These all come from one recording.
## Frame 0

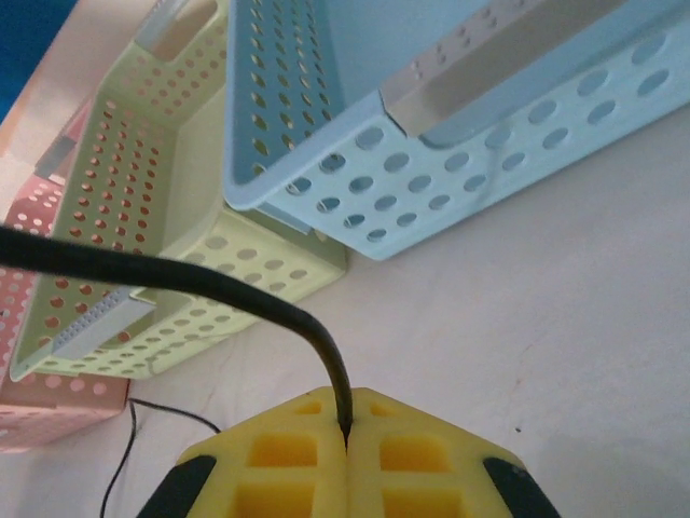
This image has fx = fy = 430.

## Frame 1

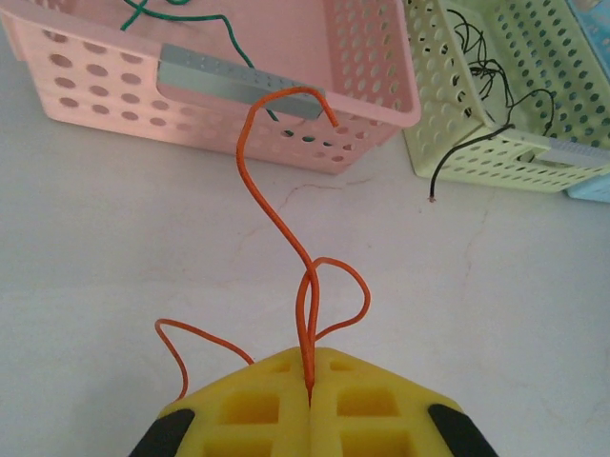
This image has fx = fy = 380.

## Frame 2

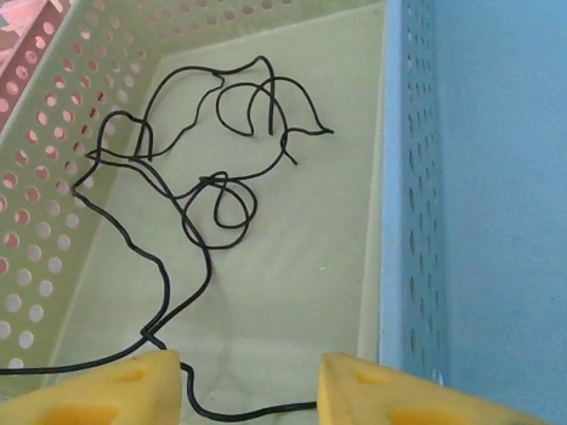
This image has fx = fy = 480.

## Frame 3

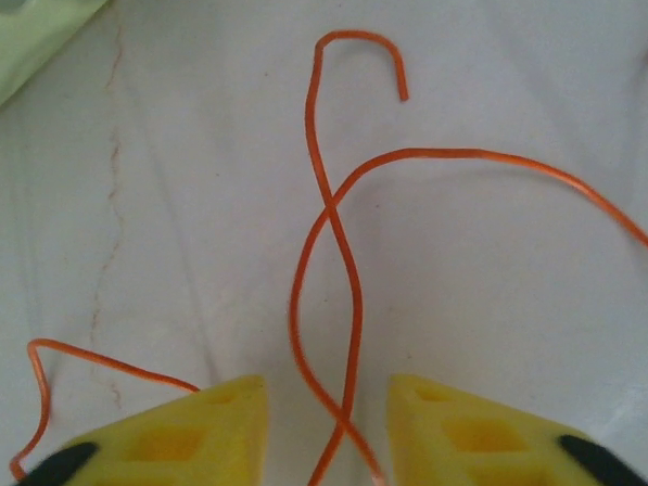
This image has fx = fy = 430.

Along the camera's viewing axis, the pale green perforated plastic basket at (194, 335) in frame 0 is 23.9 cm out.
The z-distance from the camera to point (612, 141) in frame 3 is 9.4 cm.
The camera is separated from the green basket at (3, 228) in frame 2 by 24.1 cm.
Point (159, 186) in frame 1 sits 22.4 cm from the camera.
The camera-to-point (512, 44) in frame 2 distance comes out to 25.1 cm.
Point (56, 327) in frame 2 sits 26.5 cm from the camera.
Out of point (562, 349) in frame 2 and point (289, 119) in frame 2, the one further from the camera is point (289, 119) in frame 2.
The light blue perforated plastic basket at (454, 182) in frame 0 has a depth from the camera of 15.0 cm.
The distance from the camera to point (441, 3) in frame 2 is 28.3 cm.
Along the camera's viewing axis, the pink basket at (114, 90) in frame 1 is 18.6 cm out.
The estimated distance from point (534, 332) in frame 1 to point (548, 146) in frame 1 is 15.1 cm.
